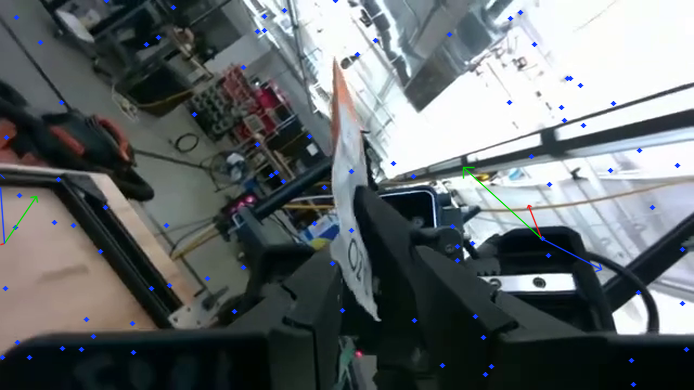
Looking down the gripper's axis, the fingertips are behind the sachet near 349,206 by 2.0 centimeters.
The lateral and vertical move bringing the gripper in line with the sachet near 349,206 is 1.0 centimeters left and 1.0 centimeters up.
